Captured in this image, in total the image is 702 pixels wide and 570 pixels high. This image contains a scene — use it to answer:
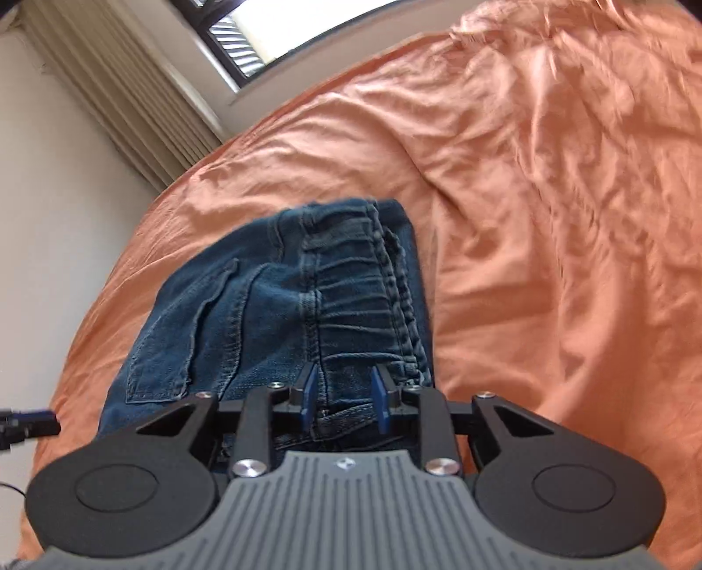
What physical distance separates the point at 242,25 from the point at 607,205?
1.902m

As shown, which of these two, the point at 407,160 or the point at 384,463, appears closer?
the point at 384,463

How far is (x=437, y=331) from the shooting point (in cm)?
18.2

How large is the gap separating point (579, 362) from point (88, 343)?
2.417 feet

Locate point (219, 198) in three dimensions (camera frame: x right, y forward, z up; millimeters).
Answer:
(-254, 573, 184)

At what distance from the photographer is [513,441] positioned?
2.39 inches

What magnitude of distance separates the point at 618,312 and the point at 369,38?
1605mm

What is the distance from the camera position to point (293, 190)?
418 millimetres

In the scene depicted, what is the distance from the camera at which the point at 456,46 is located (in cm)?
50.8

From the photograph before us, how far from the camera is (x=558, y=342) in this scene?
0.448 ft

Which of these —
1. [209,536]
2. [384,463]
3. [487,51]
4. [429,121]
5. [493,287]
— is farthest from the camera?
[487,51]

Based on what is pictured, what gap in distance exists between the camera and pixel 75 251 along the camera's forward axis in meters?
1.025

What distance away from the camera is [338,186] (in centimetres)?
36.3

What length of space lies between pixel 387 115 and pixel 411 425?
424 millimetres

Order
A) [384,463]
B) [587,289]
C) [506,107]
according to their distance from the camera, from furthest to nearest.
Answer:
[506,107], [587,289], [384,463]

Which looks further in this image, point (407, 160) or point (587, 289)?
point (407, 160)

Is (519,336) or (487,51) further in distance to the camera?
(487,51)

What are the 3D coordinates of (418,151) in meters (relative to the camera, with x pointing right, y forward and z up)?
(0.070, 0.311, 0.149)

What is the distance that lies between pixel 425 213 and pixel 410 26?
1482 millimetres

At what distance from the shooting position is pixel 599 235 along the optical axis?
0.495ft

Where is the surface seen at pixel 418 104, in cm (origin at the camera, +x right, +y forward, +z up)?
(9.6, 39.6, 26.8)

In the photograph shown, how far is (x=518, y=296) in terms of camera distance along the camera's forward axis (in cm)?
16.7

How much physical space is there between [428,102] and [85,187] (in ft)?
5.216
